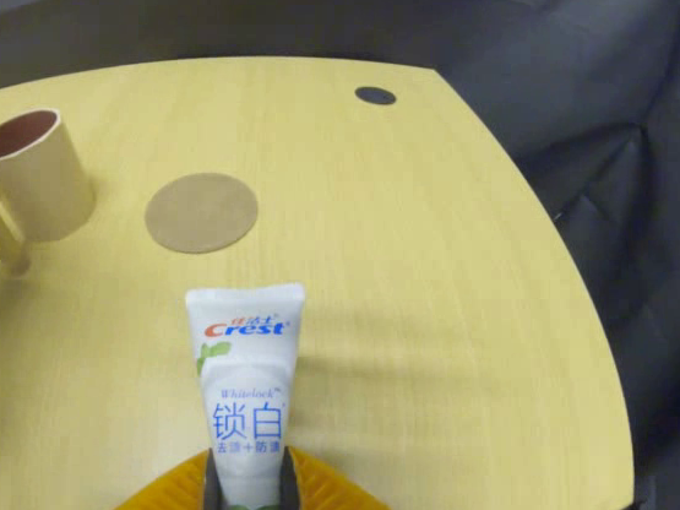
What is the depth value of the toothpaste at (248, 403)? 12.6 centimetres
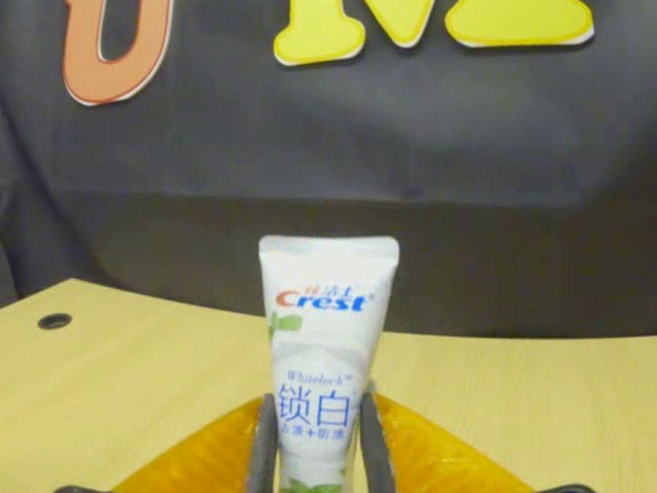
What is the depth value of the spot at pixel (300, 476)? 12.1 centimetres
